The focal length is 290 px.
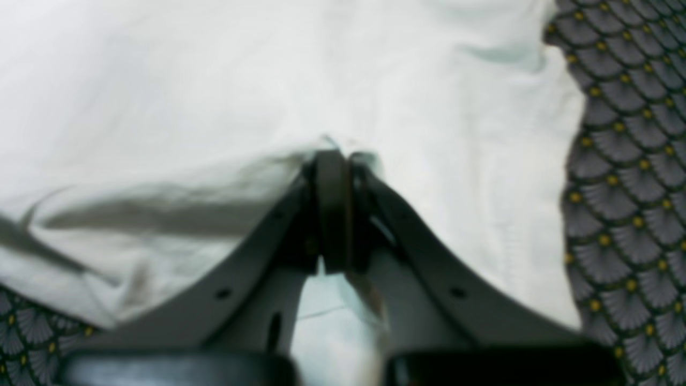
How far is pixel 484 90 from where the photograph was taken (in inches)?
7.64

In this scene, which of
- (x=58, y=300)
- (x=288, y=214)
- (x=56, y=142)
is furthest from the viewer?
(x=56, y=142)

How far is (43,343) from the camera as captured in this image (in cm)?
16.7

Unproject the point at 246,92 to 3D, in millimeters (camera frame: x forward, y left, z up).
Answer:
(199, 66, 69)

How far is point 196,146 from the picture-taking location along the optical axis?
7.53 inches

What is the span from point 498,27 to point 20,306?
0.339 metres

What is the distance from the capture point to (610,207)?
182 millimetres

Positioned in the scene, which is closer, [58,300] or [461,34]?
[58,300]

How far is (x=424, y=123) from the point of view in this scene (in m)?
0.190

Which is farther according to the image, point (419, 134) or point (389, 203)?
point (419, 134)

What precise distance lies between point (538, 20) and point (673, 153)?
12.5 centimetres

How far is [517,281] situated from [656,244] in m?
0.096

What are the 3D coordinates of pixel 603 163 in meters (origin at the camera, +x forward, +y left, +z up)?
(0.188, -0.169, 0.019)

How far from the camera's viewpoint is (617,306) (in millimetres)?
170

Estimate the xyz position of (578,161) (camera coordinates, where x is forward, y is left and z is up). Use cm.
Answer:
(18.9, -15.2, 2.1)

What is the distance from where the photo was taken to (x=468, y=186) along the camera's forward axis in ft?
0.591

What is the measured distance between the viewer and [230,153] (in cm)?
18.8

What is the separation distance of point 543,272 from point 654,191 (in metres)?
0.098

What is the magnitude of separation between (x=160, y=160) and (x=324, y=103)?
11.3cm

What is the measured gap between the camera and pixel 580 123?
0.195m

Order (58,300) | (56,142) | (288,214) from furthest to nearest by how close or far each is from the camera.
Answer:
(56,142) → (58,300) → (288,214)

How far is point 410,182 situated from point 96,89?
0.733 ft

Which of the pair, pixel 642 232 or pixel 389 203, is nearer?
pixel 389 203
